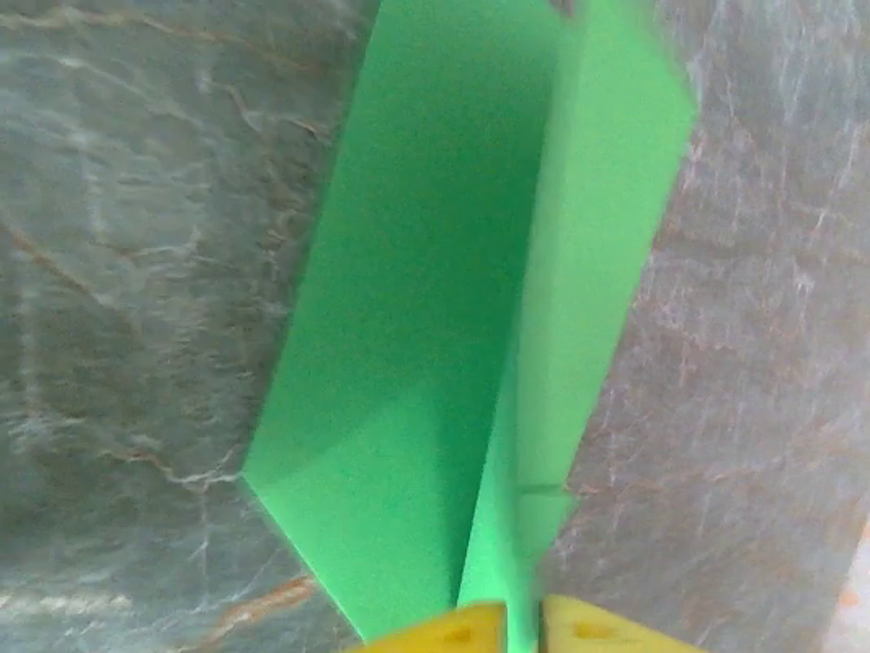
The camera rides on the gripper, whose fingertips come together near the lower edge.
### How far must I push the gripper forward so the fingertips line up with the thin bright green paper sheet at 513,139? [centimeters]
7.6

